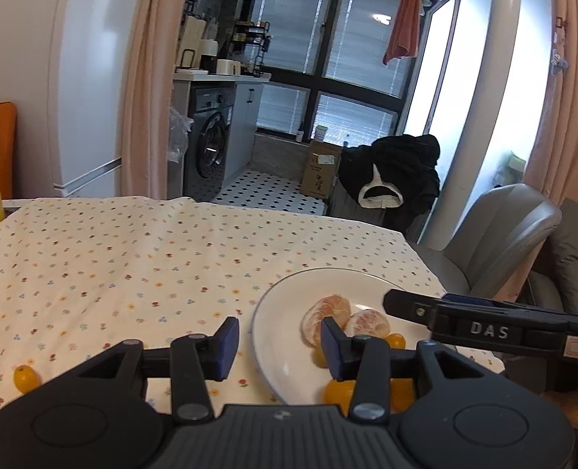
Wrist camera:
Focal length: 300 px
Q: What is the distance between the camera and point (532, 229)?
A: Somewhere near 68.4 cm.
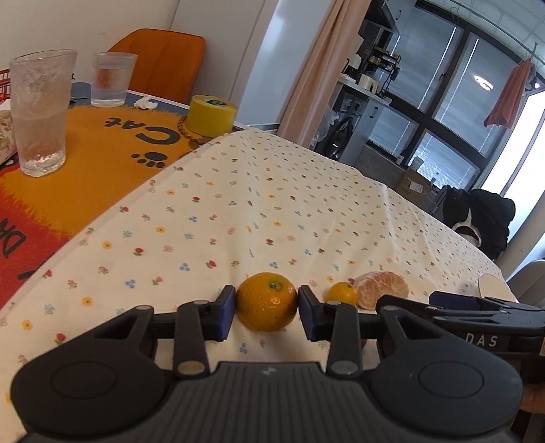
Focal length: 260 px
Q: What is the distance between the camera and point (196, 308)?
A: Somewhere near 9.6 cm.
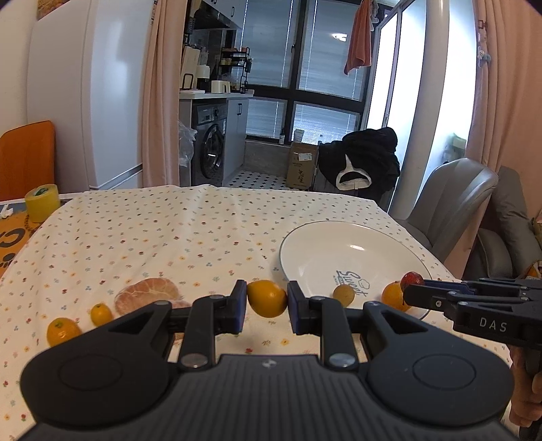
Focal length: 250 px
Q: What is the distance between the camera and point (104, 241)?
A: Somewhere near 32.1 cm.
